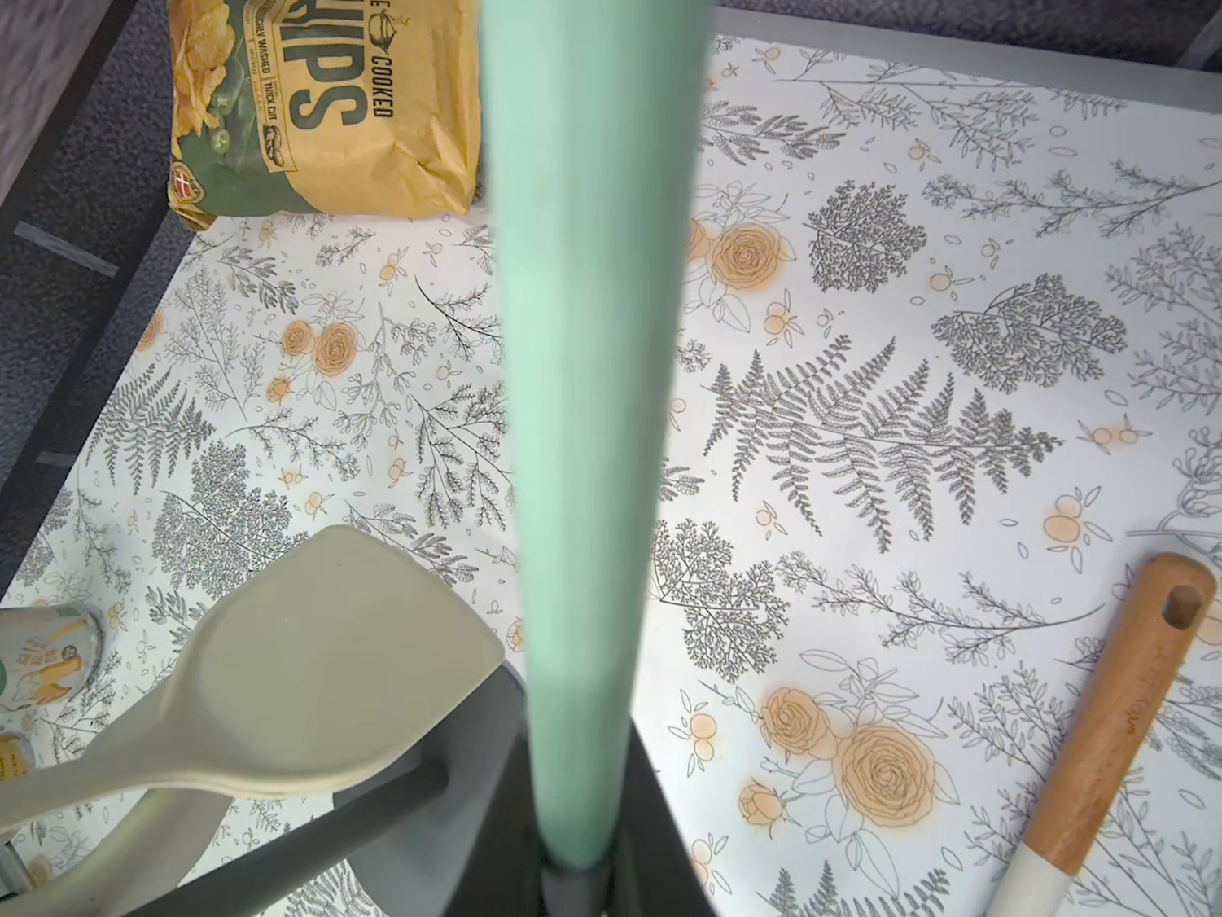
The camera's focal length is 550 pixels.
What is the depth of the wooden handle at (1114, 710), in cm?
20.6
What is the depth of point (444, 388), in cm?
36.5
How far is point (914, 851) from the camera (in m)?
0.24
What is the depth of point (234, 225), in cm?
47.0
